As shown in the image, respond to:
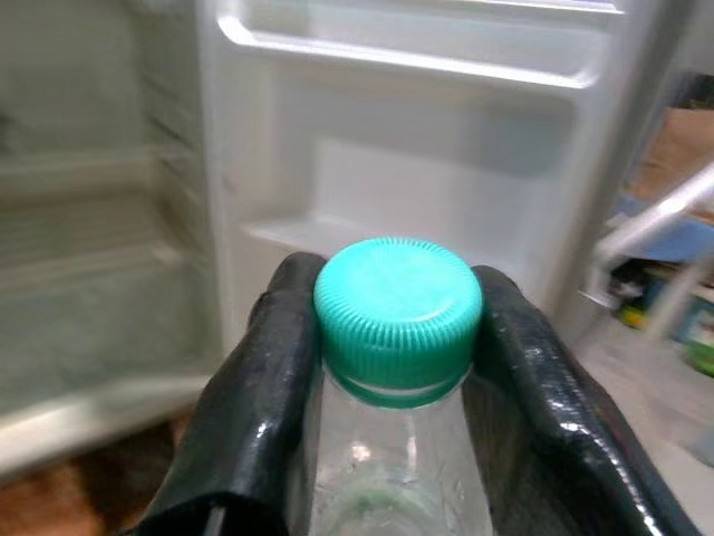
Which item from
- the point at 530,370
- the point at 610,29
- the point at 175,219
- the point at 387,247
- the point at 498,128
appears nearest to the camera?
the point at 530,370

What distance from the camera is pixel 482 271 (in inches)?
3.49

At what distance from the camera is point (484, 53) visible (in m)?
0.349

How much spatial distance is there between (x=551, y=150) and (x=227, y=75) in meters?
0.329

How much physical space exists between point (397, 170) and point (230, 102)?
0.631 ft

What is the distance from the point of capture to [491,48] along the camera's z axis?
1.133 feet

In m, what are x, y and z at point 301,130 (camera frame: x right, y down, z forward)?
(-0.064, -0.152, 0.514)

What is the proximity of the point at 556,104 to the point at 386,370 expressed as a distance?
1.227 ft

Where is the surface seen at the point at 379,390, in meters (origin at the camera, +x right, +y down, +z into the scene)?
(0.004, 0.022, 0.078)

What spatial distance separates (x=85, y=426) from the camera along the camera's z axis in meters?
0.712

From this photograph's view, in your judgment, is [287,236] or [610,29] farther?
[287,236]

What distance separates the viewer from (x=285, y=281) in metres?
0.085

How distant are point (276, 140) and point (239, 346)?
0.496 metres

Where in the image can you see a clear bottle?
(392, 446)

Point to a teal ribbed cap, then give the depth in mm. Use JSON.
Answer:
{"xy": [398, 308], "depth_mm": 75}

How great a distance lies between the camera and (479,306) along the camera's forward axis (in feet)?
0.257

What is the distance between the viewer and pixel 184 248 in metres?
0.746

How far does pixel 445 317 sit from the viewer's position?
7.4 centimetres

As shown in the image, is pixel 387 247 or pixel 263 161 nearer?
pixel 387 247
